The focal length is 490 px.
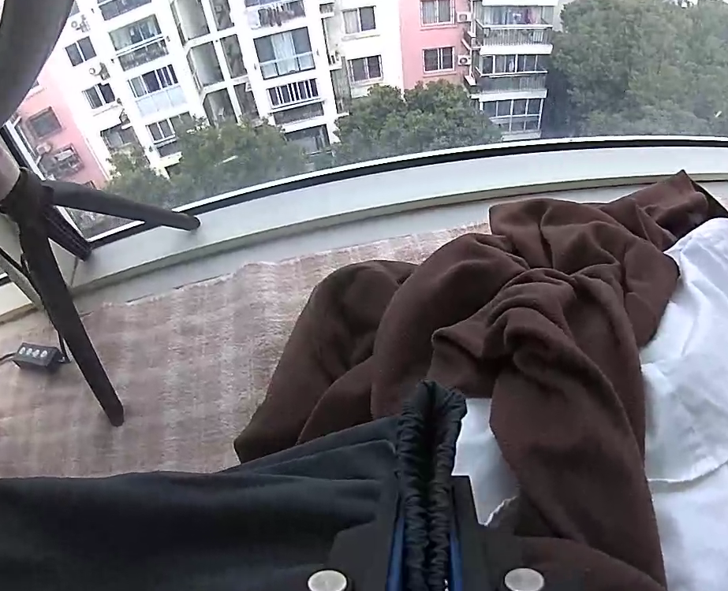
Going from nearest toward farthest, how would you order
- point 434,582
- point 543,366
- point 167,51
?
1. point 434,582
2. point 543,366
3. point 167,51

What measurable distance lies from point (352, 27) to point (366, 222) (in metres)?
0.156

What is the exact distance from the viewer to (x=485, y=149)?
1.299 ft

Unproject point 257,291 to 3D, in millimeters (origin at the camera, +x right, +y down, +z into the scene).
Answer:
(-79, -4, 355)

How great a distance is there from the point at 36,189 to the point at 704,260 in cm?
38.6

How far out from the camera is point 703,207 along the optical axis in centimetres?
31.4

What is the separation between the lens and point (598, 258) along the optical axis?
239 mm

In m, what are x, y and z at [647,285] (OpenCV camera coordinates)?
(0.141, -0.009, 0.213)

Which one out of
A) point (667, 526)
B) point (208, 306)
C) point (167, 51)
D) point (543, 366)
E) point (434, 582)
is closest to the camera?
point (434, 582)

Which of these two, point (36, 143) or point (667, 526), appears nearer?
point (667, 526)

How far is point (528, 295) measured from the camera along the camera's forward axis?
0.605 ft

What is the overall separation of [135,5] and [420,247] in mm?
280

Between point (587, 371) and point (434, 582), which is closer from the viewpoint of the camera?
point (434, 582)

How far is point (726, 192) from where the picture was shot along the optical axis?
375 millimetres

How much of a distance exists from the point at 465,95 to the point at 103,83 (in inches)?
10.92

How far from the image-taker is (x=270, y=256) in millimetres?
383

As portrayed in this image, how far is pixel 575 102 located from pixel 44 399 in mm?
510

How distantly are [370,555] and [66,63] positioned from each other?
36.9cm

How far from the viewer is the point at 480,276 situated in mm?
241

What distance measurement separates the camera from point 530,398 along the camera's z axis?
166 millimetres

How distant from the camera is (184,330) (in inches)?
13.92

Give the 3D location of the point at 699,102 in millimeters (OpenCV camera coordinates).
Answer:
(309, -200, 357)

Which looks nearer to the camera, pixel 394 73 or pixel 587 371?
pixel 587 371
